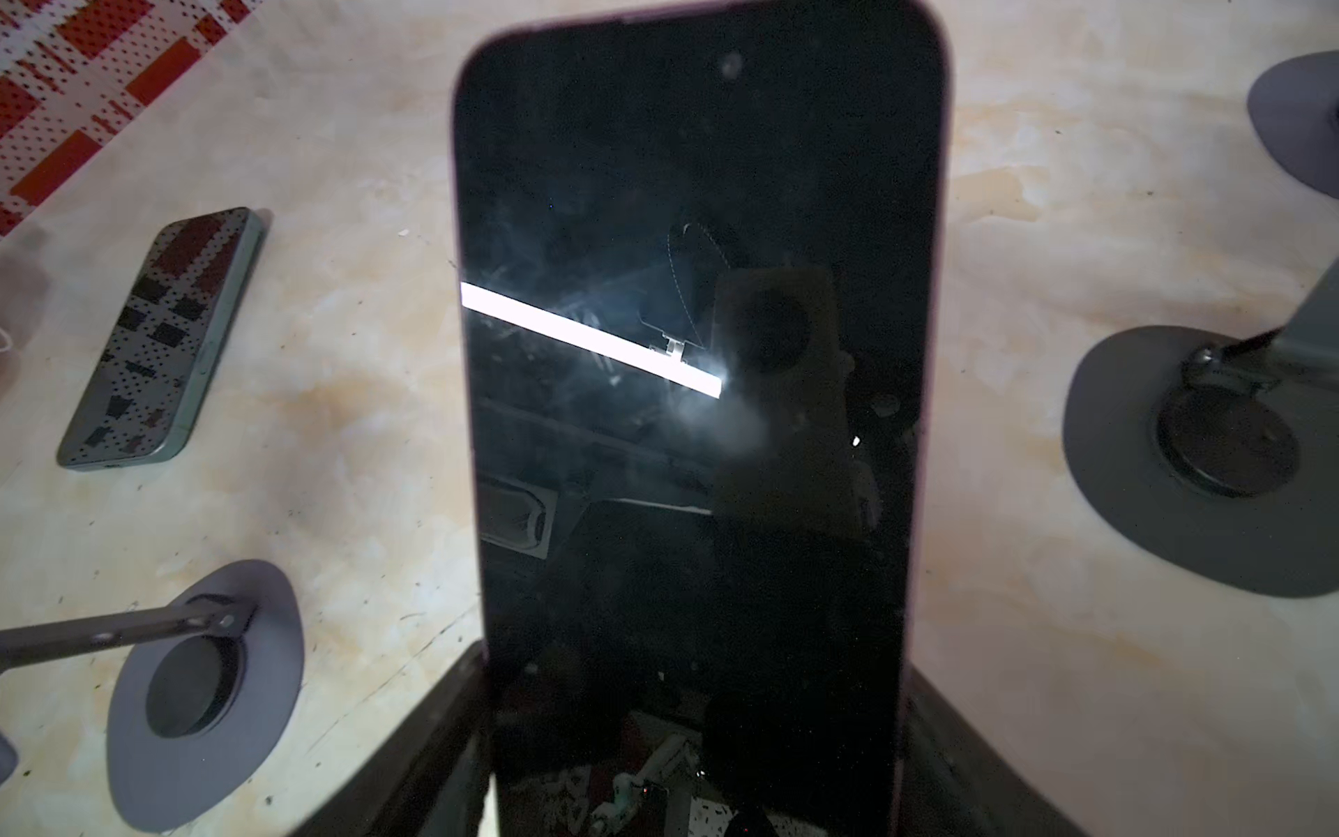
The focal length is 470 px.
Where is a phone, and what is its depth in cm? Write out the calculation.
Position in the image: (699, 161)
Opposite edges: (471, 420), (917, 417)
Apparent size = √((917 - 471)² + (420 - 417)²) = 446 px
Physical size ≈ 6.7 cm
Distance = focal length × physical size / apparent size = 470 × 6.7 / 446 = 7.1 cm
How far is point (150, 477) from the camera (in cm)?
22.9
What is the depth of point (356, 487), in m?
0.21
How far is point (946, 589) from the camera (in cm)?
15.2
